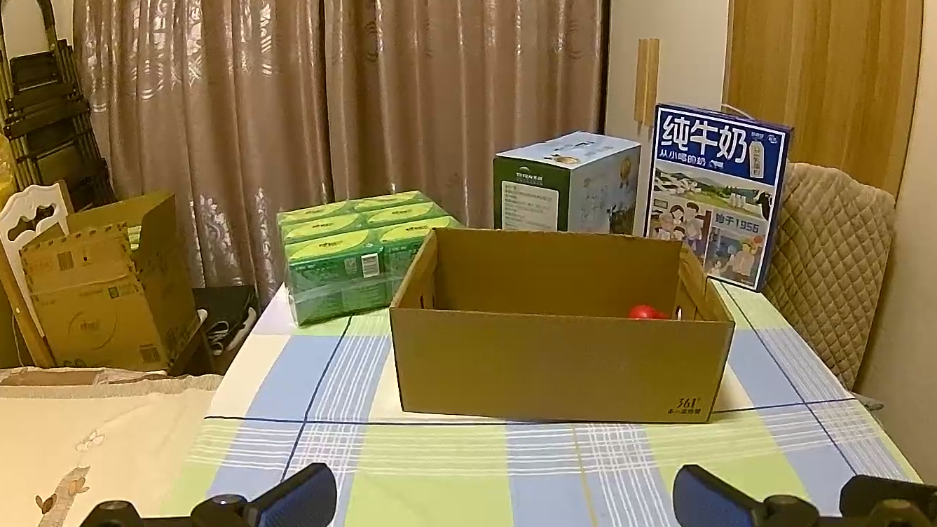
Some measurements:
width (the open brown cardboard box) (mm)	331
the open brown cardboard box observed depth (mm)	513
